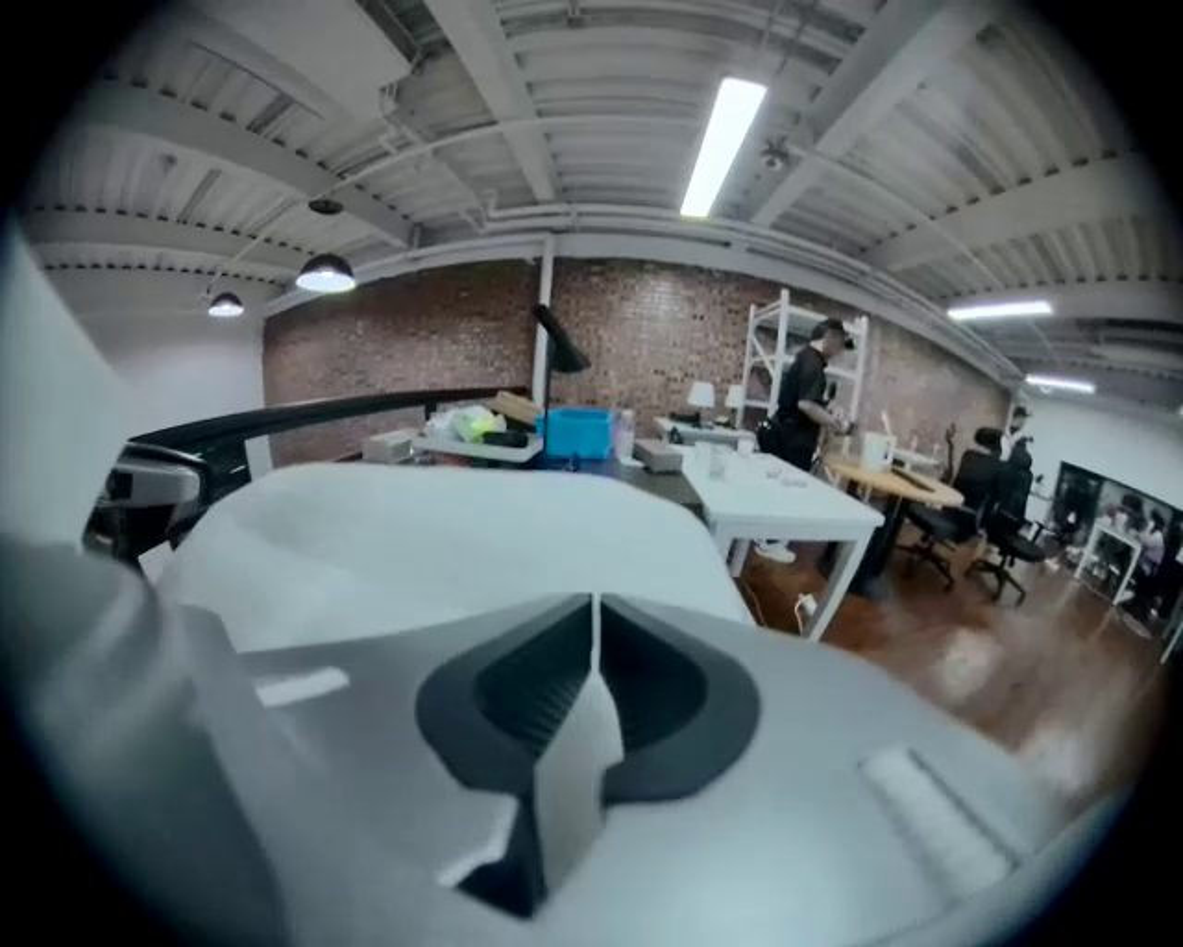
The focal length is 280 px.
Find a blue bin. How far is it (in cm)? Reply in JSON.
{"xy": [581, 431], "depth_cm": 106.0}
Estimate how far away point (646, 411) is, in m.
2.88
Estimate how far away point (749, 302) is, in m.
2.48
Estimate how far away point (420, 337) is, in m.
2.94
